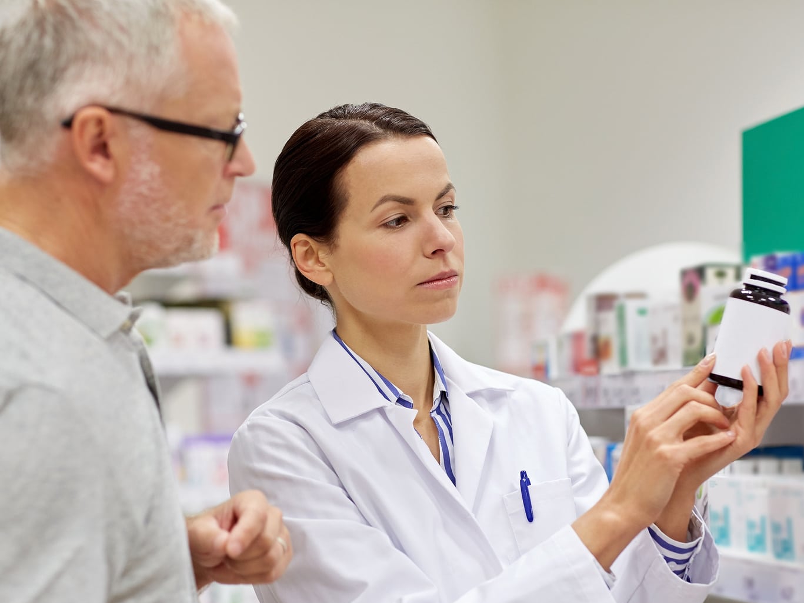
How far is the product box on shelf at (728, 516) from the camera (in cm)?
237.5
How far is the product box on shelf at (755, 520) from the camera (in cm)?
229.1
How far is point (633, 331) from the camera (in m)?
2.715
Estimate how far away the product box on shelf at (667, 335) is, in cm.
263.1
